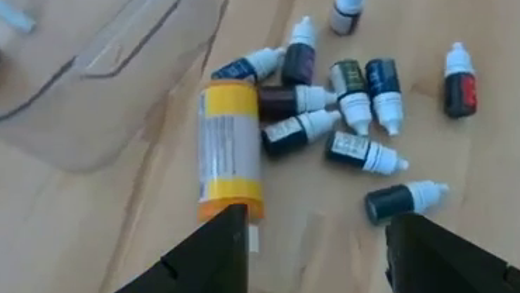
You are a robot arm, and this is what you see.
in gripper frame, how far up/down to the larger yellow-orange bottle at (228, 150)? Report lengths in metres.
0.029 metres down
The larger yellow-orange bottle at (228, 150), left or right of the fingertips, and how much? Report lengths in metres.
0.039 metres to the left
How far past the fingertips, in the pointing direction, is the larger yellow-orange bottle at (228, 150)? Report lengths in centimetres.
approx. 13.1 centimetres
